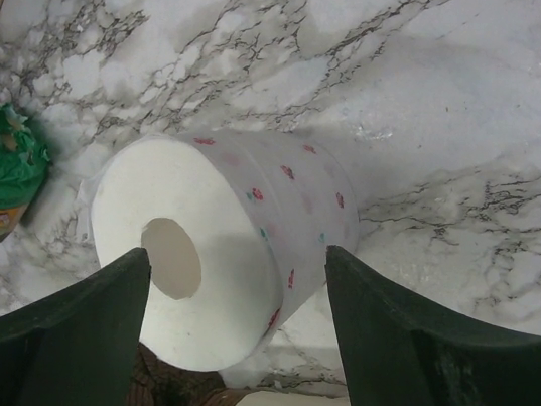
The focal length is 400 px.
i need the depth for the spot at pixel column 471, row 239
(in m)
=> 0.221 m.
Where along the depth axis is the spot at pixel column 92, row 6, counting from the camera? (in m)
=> 0.344 m.
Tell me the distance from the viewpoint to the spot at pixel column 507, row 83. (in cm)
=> 20.1 cm.
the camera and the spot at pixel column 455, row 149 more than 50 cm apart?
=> Nope.
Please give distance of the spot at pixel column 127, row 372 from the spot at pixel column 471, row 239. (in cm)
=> 18.8 cm.
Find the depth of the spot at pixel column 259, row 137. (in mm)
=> 211 mm.
